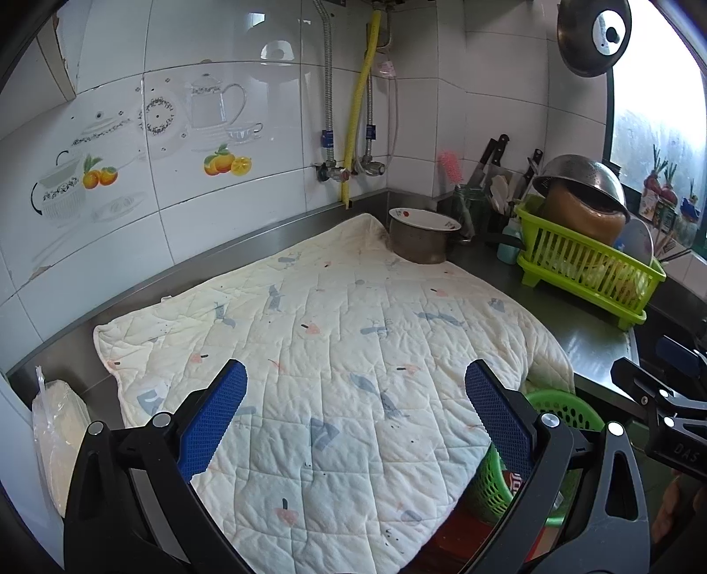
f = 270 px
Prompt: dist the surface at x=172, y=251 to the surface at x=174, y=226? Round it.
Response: 5 cm

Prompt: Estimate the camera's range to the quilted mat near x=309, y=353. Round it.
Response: 41 cm

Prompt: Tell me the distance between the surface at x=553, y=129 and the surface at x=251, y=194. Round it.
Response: 87 cm

